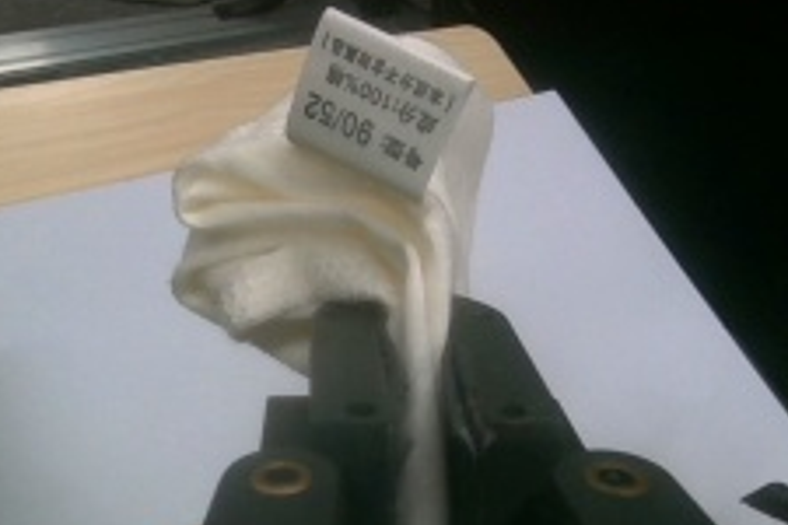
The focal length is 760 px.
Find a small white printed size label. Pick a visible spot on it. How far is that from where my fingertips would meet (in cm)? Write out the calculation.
Where the fingertips would meet: at (390, 362), depth ≈ 11.4 cm
Small white printed size label: at (379, 99), depth ≈ 10.2 cm
Ahead = object depth − fingertip depth = 10.2 − 11.4 = -1.2 cm
Right of the fingertips ≈ -0.2 cm
Down from the fingertips ≈ -3.6 cm
Straight-line distance = √(ahead² + right² + down²) = √((-1.2)² + (-0.2)² + (-3.6)²) = 3.8 cm
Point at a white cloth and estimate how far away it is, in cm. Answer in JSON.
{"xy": [313, 236], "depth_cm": 11.0}
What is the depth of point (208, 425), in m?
0.424
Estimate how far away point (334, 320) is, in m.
0.098
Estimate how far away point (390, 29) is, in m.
1.659
